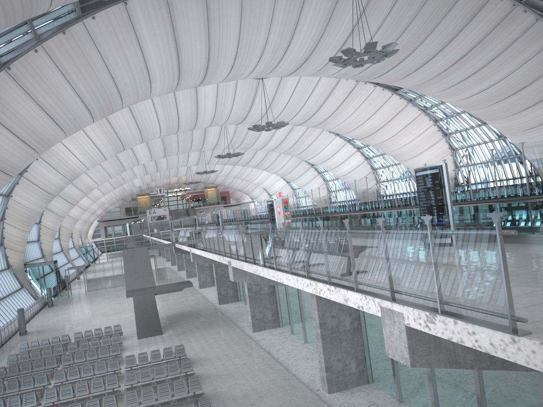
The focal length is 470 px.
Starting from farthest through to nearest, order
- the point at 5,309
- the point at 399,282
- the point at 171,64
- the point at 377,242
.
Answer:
the point at 5,309, the point at 171,64, the point at 377,242, the point at 399,282

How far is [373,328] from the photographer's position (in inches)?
618

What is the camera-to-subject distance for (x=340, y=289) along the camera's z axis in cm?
738

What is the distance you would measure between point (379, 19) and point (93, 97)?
62.7ft

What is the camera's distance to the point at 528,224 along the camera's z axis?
9.58m

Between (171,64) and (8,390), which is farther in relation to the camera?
(171,64)

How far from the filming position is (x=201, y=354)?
22.3 metres

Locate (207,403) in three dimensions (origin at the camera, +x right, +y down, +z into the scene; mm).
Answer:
(-1960, 6139, 14423)

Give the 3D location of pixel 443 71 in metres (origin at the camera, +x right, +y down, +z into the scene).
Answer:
(13.63, -10.43, 37.24)

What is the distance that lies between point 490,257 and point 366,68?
35207mm

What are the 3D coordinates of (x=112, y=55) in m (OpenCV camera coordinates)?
(-8.95, -8.35, 26.50)

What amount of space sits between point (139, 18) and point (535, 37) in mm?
27543

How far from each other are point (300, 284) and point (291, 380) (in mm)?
9652

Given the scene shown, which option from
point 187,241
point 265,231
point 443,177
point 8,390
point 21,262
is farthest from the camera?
point 21,262

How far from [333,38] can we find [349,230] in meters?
28.1

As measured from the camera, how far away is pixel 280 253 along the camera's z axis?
10.0 metres

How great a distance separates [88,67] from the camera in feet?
86.1

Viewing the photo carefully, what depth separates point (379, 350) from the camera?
15.5 metres

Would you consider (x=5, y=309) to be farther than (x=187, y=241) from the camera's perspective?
Yes

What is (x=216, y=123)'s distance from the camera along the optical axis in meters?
52.3

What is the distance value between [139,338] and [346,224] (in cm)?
2330

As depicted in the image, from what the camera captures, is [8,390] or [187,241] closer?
[8,390]

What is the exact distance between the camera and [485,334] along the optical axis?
4.38 metres
